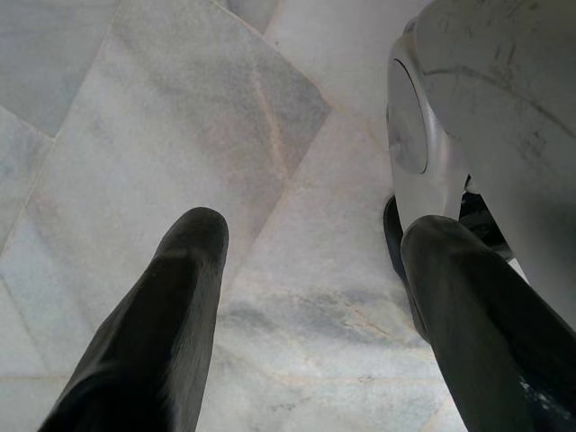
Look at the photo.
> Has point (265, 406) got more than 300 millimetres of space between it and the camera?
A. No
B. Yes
B
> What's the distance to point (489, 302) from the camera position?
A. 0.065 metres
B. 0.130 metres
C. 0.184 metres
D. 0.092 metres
A
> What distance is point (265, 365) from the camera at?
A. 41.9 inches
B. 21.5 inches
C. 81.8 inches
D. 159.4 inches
B
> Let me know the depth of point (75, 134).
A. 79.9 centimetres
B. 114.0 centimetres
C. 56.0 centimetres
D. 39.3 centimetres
C
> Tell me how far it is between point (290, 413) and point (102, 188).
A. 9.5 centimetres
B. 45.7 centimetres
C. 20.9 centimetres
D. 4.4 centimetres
B
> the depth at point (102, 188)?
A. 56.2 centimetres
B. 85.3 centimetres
A
